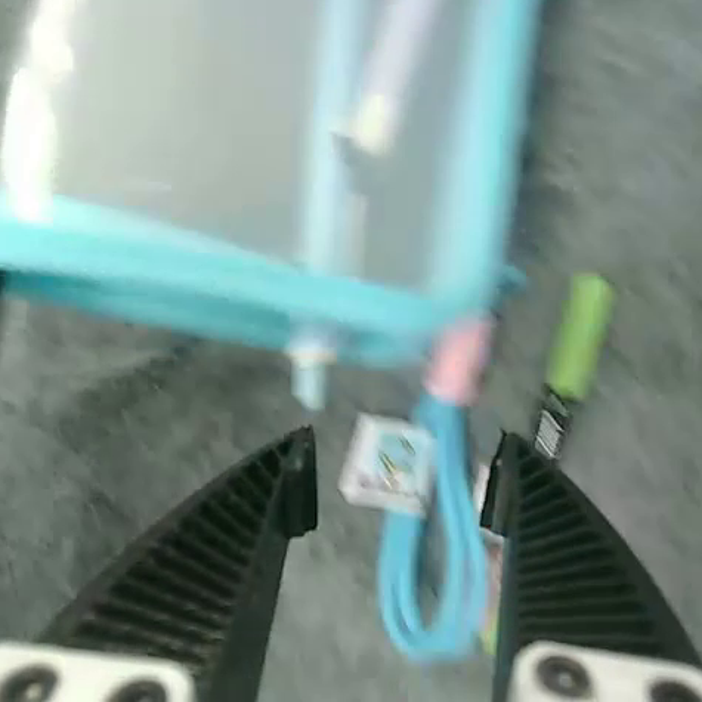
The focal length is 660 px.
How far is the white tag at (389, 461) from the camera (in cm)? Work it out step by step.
Physical size ≈ 3.2 cm
Edge pixels: (382, 507), (397, 420)
Apparent size = sqrt((397 - 382)^2 + (507 - 420)^2) = 88 px
Distance from the camera = focal length * physical size / apparent size = 660 * 3.2 / 88 = 24.0 cm
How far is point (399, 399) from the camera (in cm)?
23.3
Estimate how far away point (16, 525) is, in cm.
23.7
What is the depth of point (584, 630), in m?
0.084
